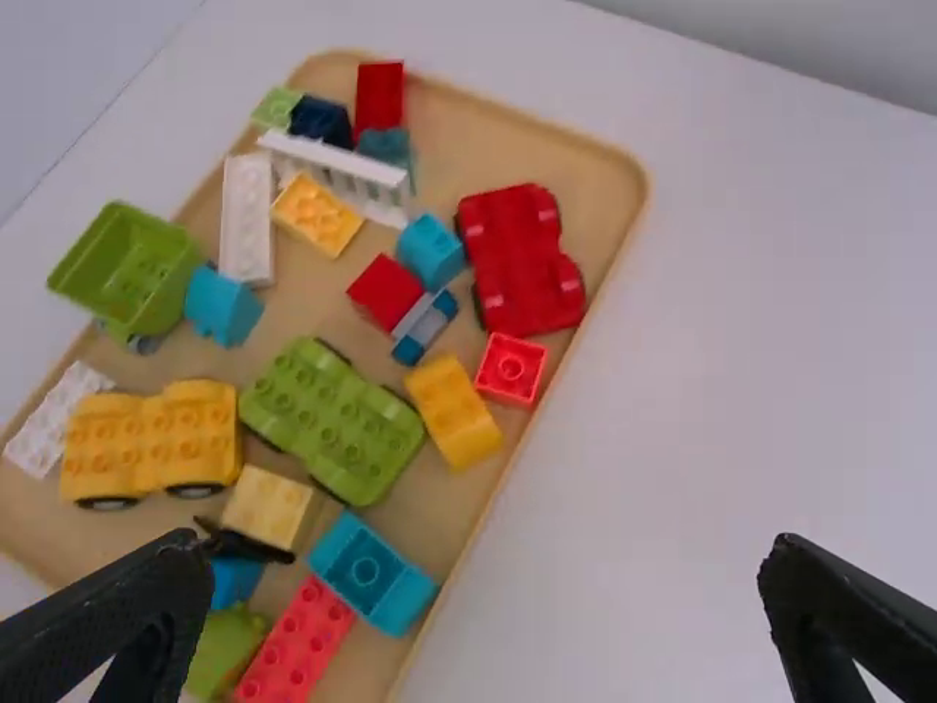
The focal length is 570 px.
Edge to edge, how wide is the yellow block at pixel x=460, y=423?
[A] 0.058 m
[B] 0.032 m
[B]
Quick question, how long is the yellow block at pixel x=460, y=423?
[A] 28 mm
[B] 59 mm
[B]
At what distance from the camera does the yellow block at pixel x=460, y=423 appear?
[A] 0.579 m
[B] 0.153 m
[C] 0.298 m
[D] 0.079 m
[C]
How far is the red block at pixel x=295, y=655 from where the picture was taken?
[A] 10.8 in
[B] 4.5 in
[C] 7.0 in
[A]
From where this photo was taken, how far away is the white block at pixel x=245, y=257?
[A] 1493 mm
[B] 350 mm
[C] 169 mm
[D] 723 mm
[B]
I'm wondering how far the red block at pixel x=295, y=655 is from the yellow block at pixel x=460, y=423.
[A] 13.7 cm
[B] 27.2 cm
[A]
